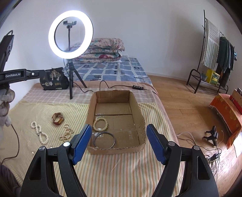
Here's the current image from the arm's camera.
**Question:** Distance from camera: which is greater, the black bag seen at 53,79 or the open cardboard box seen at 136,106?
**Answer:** the black bag

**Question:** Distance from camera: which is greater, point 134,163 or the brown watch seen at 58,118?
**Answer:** the brown watch seen at 58,118

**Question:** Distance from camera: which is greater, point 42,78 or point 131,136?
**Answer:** point 42,78

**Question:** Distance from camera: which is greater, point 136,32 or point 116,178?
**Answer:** point 136,32

